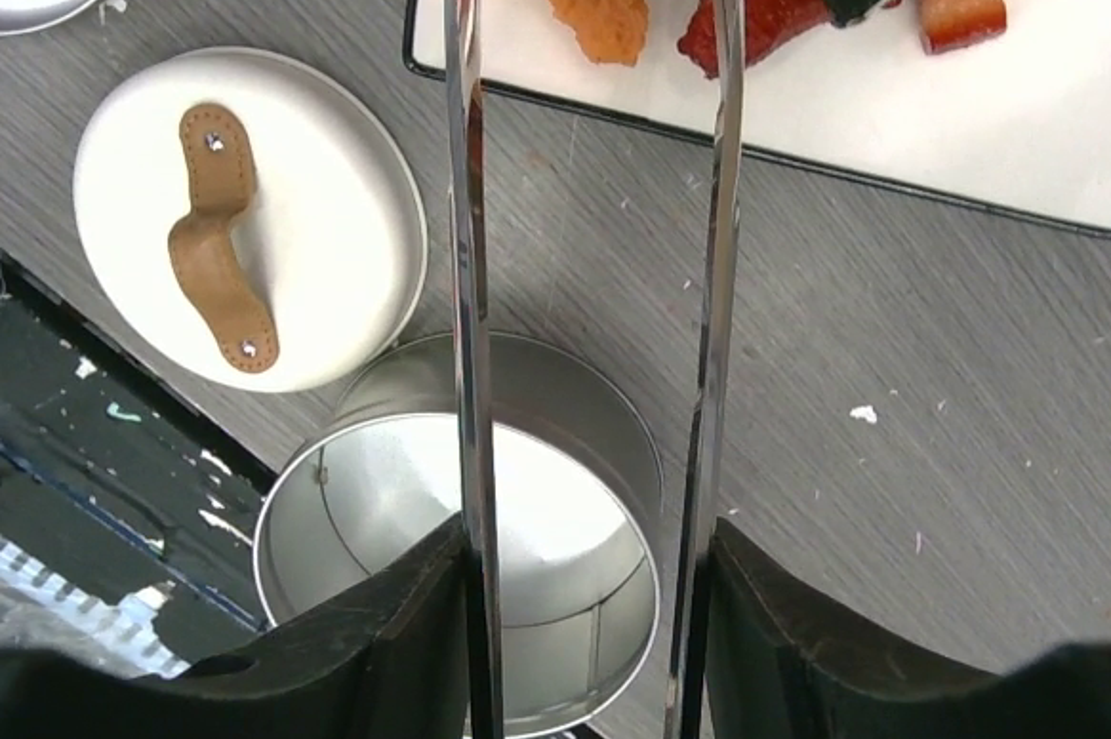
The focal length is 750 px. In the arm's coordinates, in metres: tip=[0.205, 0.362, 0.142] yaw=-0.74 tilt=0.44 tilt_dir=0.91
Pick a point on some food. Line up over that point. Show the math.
Food: at (599, 4)
Where the gripper would land: (606, 334)
Offset right in the image ≈ 0.000 m
Offset up in the image ≈ 0.098 m
Image right, in the arm's axes = (cos(yaw), sin(yaw)) = (cos(-0.74), sin(-0.74)) = (0.738, -0.674)
Image up, in the arm's axes = (-sin(yaw), cos(yaw)) = (0.674, 0.738)
Move = offset right × image right + offset up × image up = 0.000 × (0.738, -0.674) + 0.098 × (0.674, 0.738) = (0.066, 0.072) m
Target = tip + move = (0.205, 0.362) + (0.066, 0.072) = (0.271, 0.434) m
Length of the move = √(0.066² + 0.072²) = 0.098 m
Already lined up (within 0.02 m)? 0.098 ≥ 0.02, so no
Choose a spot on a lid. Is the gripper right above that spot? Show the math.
Lid: at (248, 199)
Where the gripper would land: (606, 334)
Offset right in the image ≈ -0.105 m
Offset up in the image ≈ 0.050 m
Image right, in the arm's axes = (cos(yaw), sin(yaw)) = (cos(-0.74), sin(-0.74)) = (0.738, -0.674)
Image up, in the arm's axes = (-sin(yaw), cos(yaw)) = (0.674, 0.738)
Move = offset right × image right + offset up × image up = -0.105 × (0.738, -0.674) + 0.050 × (0.674, 0.738) = (-0.044, 0.108) m
Target = tip + move = (0.205, 0.362) + (-0.044, 0.108) = (0.161, 0.470) m
Length of the move = √((-0.044)² + 0.108²) = 0.117 m
Lined up (within 0.02 m)? 0.117 ≥ 0.02, so no
